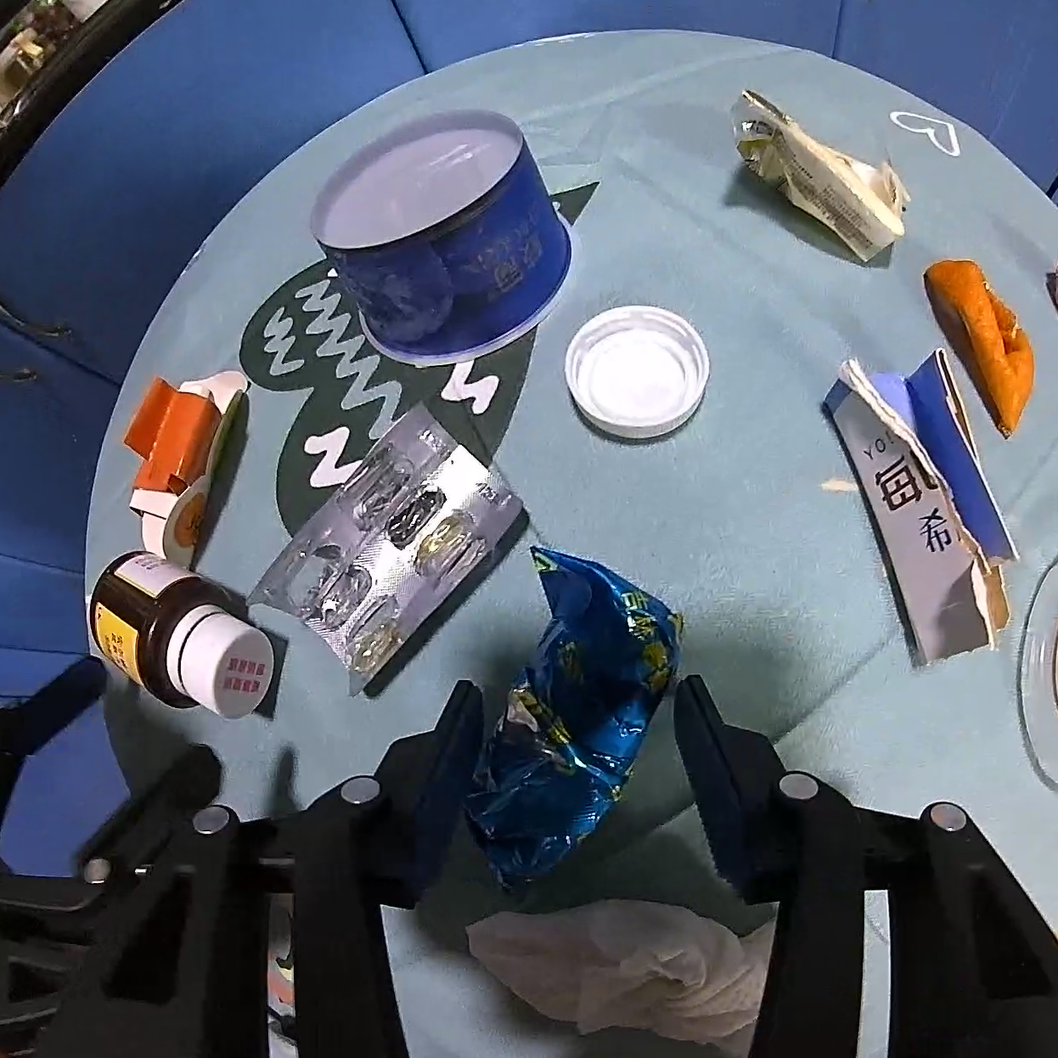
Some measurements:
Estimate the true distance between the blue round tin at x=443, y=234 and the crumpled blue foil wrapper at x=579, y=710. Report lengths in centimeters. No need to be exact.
12 centimeters
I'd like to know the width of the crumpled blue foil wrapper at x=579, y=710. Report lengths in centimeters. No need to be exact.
3 centimeters
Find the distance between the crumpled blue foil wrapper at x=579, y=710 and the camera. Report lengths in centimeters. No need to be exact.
11 centimeters
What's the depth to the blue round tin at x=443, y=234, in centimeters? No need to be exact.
12 centimeters
